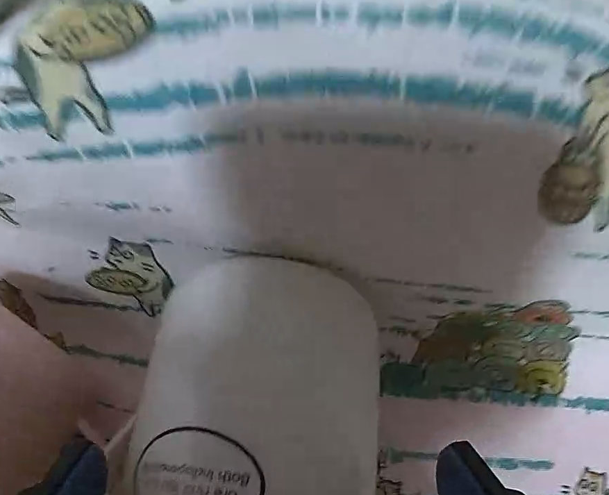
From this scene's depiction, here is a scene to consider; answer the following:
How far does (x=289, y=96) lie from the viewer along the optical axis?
92 mm

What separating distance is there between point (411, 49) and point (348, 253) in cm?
6.6

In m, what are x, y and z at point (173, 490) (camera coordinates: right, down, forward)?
(-0.031, 0.057, 0.085)

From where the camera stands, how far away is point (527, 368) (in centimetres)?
16.7

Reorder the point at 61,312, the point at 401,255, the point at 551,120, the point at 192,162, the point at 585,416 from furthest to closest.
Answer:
the point at 61,312 → the point at 585,416 → the point at 401,255 → the point at 192,162 → the point at 551,120

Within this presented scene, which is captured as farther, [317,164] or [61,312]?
[61,312]

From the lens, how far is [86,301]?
17.8cm

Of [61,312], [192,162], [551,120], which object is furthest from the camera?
[61,312]

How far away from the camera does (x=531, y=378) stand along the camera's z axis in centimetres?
16.6

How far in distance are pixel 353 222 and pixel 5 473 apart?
0.148m

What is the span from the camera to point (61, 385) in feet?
0.438

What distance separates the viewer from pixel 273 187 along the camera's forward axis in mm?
112

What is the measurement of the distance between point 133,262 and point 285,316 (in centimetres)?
7.2

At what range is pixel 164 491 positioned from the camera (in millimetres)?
86

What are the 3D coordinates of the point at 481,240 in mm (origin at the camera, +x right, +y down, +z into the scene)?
(52, -4, 118)

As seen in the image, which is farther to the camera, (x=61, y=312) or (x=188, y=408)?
(x=61, y=312)

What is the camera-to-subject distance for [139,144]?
0.102 metres

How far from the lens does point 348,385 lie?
0.362 ft

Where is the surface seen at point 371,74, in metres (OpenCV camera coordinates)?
(0.015, -0.038, 0.086)

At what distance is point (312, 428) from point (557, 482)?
0.127 m

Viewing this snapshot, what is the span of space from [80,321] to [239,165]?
0.136 metres

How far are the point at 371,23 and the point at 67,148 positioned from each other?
0.084 metres

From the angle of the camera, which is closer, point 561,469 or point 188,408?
point 188,408
